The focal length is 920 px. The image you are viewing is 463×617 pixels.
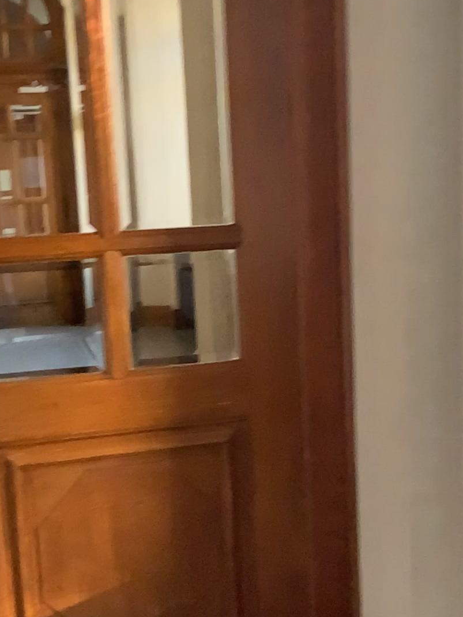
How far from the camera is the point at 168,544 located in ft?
8.36

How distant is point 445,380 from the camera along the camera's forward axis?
7.35ft

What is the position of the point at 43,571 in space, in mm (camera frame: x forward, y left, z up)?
(2468, 509, -711)

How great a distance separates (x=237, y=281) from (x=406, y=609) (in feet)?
3.14

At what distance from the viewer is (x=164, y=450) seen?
2.50 metres

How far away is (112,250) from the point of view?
2348 millimetres

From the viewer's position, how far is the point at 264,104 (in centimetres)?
243

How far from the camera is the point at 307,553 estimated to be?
104 inches

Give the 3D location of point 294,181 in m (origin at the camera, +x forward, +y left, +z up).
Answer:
(2.47, -0.17, 0.34)

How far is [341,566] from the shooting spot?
266 cm

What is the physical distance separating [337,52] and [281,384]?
0.91 meters

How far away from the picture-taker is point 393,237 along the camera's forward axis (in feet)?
7.36

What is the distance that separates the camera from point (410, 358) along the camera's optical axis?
7.28 ft

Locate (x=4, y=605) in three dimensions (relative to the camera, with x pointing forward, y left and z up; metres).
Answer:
(2.45, 0.61, -0.80)
